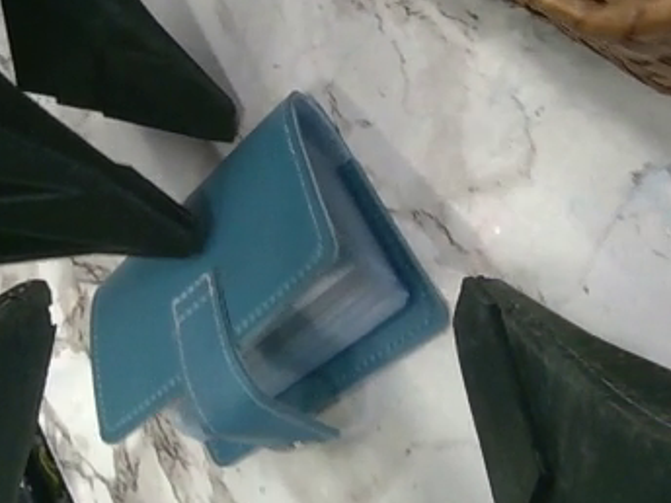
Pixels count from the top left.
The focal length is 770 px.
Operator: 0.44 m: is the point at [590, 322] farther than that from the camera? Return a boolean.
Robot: False
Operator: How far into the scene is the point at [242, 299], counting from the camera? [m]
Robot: Around 0.208 m
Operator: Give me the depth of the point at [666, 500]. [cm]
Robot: Around 7.5 cm
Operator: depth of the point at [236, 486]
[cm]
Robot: Around 26.7 cm
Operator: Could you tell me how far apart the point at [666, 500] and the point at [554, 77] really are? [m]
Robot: Around 0.147 m
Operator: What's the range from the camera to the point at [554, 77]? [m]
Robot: Around 0.203 m
